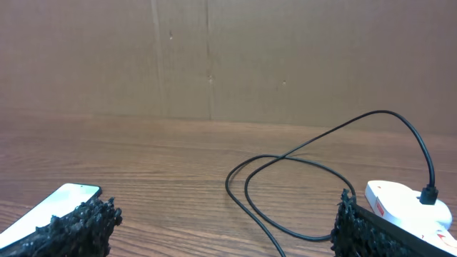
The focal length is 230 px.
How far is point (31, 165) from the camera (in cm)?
46.8
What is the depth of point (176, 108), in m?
0.670
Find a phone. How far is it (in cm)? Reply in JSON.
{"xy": [73, 193], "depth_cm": 37.5}
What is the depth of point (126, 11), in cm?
59.1
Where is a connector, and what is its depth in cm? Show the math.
Position in the image: (429, 195)
Edges: (427, 204), (431, 186)
Span in the image = √((431 - 427)² + (204 - 186)²) = 18 px
True span ≈ 2.2 cm
Depth = focal length · true span / span in the image = 230 · 2.2 / 18 = 28.1 cm
